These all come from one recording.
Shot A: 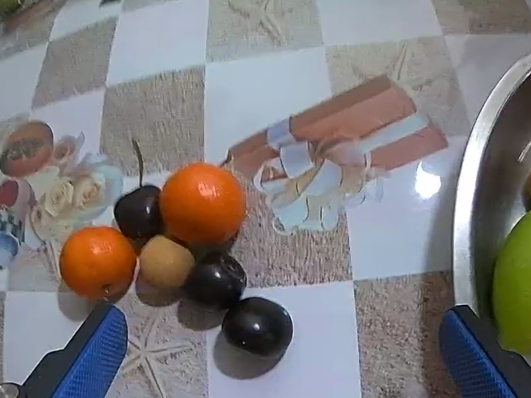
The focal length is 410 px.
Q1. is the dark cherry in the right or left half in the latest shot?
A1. Left.

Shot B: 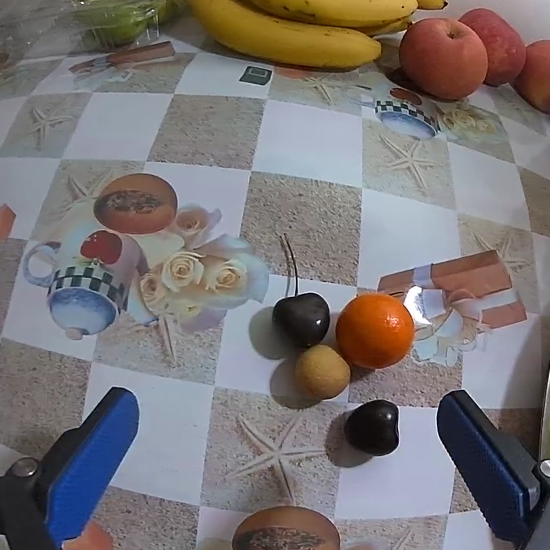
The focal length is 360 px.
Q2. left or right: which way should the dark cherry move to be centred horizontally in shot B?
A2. Left.

